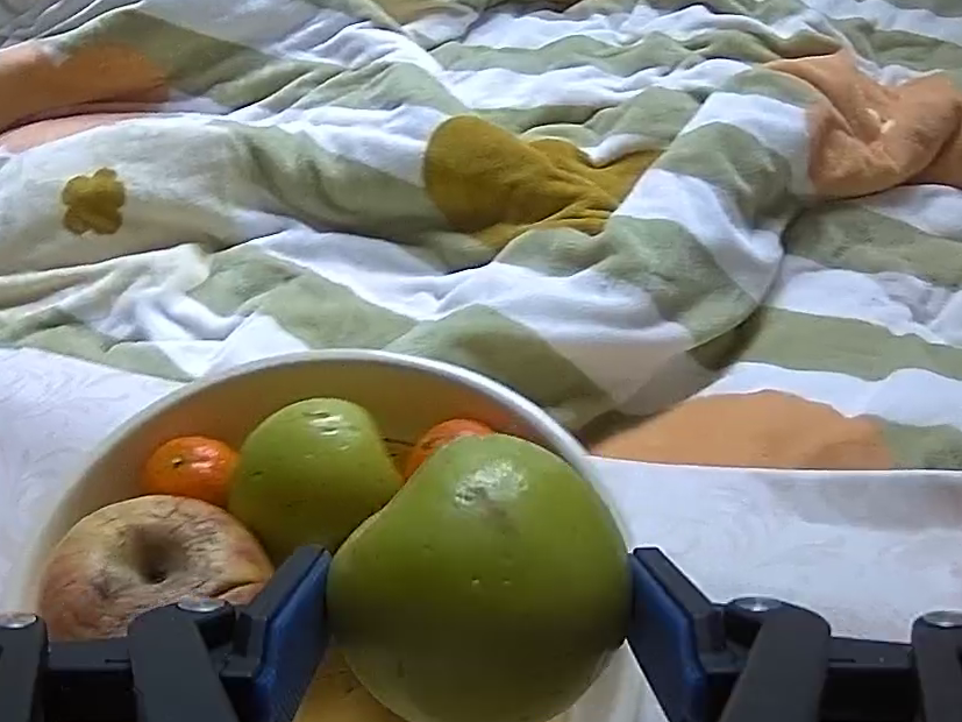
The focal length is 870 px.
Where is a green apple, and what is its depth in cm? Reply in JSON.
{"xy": [476, 601], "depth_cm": 11.1}
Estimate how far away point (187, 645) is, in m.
0.09
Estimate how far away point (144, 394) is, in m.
0.35
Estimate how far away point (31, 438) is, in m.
0.32
